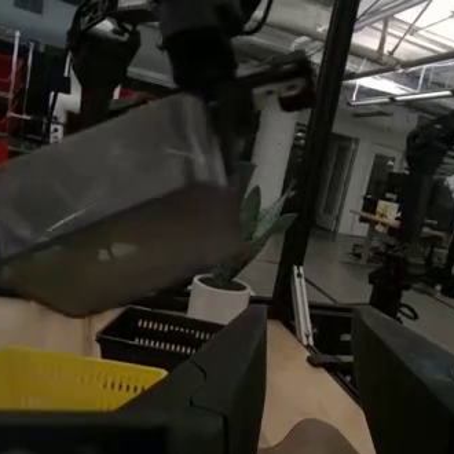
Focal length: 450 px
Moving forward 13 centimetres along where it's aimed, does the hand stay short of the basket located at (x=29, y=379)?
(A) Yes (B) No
A
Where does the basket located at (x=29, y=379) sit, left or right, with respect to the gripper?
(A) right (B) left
B
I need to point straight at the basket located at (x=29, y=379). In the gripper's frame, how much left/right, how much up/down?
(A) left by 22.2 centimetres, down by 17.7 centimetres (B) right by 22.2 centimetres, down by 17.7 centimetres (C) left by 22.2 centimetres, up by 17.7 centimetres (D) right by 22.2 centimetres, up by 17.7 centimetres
A
